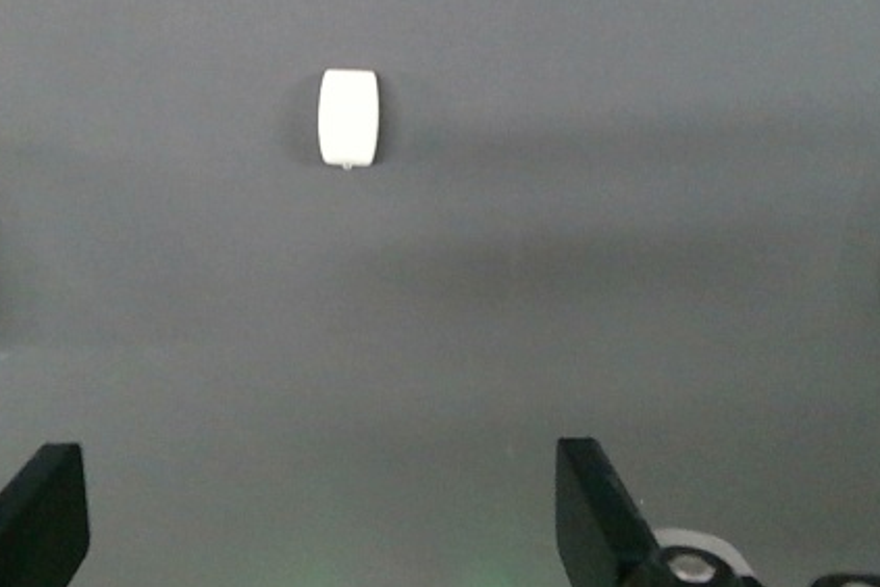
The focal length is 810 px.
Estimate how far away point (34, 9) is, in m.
0.520
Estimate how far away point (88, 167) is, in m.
0.553
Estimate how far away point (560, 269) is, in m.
0.575
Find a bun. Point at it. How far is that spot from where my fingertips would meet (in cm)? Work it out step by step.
Where the fingertips would meet: pixel (324, 493), depth ≈ 16.4 cm
Bun: pixel (348, 117), depth ≈ 51.2 cm
Ahead = object depth - fingertip depth = 51.2 - 16.4 = 34.8 cm
Right of the fingertips ≈ -0.6 cm
Down from the fingertips ≈ -10.7 cm
Total distance = sqrt(ahead^2 + right^2 + down^2) = sqrt(34.8^2 + (-0.6)^2 + (-10.7)^2) = 36.4 cm
